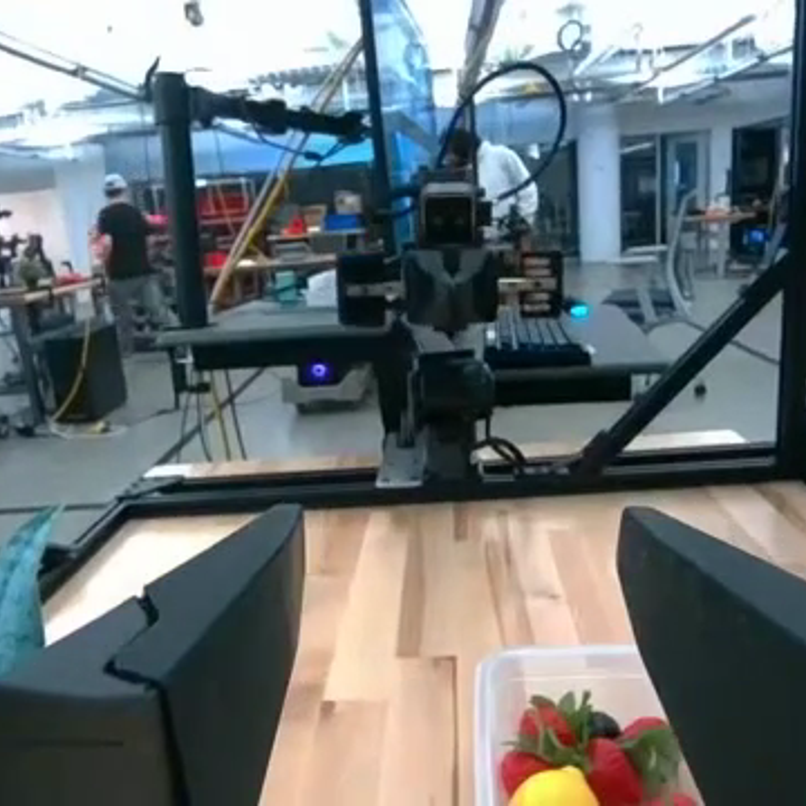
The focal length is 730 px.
the dark round fruit lateral offset from jaws (centimeters): 10.6 to the right
wrist-cam vertical offset from the gripper axis to the dark round fruit (centimeters): 25.4 down
TCP approach offset of the dark round fruit (centimeters): 23.0
